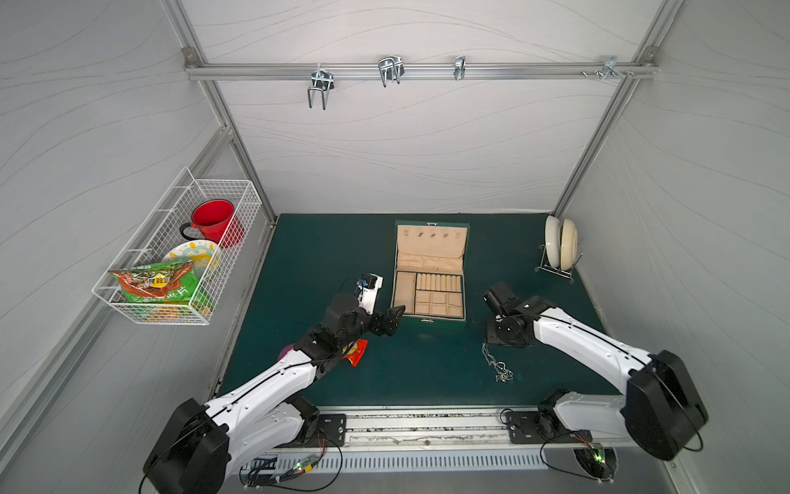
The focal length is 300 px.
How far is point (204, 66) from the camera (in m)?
0.803
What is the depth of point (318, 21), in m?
0.753
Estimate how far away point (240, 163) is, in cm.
103.0
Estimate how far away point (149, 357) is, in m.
0.663
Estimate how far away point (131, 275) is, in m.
0.530
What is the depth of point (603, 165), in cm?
100.3
